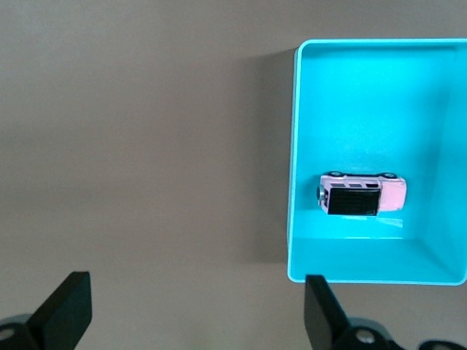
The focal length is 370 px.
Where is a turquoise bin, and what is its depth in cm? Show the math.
Position in the image: (408, 108)
Opposite edges: (399, 282), (404, 40)
Size in pixels = √((404 − 399)² + (282 − 40)²) = 242 px
True size ≈ 32.7 cm
Depth = focal length × true size ÷ size in pixels = 370 × 32.7 ÷ 242 = 50.0 cm
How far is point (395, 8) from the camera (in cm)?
49.1
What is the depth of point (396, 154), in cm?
54.5
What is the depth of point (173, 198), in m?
0.588
